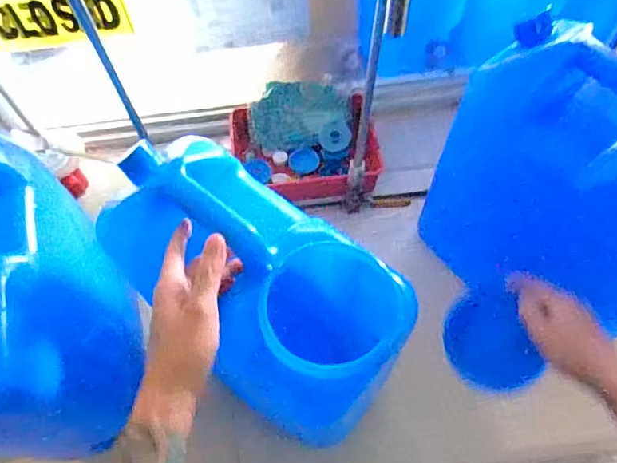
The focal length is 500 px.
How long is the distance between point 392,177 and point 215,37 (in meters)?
0.444

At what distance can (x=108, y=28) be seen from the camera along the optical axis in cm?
79.2

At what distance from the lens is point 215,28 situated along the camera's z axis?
80.9 cm

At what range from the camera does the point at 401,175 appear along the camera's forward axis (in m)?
1.041

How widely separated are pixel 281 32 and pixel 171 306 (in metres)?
0.601

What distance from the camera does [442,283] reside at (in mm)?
806

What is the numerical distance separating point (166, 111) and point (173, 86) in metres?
0.048

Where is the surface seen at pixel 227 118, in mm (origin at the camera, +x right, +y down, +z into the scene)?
(-157, -216, 965)

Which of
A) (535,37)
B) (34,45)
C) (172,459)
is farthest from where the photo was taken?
(34,45)

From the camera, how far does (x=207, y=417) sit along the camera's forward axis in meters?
0.709

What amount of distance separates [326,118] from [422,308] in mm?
392

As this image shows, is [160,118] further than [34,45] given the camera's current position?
Yes

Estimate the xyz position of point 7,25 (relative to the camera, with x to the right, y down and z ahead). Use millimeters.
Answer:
(-465, -316, 771)

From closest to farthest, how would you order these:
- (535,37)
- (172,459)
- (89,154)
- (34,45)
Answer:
(172,459), (535,37), (34,45), (89,154)

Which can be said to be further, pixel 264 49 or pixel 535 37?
pixel 264 49

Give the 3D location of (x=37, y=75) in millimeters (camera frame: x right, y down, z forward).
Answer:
(-467, -266, 855)

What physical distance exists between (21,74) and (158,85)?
0.740 feet

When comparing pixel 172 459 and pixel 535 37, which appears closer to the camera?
pixel 172 459

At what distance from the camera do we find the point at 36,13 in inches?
30.12

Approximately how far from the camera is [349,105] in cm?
93.4

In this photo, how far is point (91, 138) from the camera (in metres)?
0.914

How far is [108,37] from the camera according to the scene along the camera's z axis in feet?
2.624

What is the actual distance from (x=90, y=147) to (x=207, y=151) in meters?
0.514
